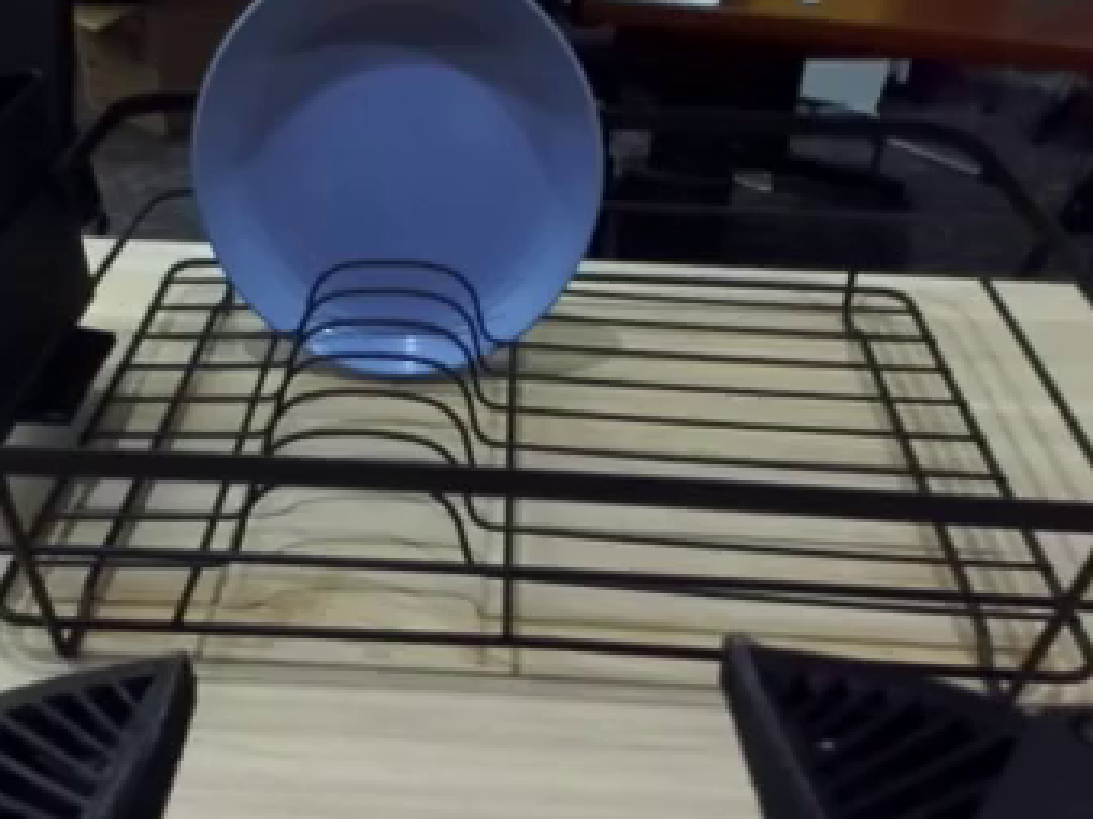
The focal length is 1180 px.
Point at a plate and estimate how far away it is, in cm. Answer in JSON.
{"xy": [398, 127], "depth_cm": 51.5}
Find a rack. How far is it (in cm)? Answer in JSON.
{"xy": [810, 414], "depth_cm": 52.5}
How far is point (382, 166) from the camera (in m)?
0.522
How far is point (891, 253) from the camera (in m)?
2.678
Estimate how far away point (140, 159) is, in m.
2.365
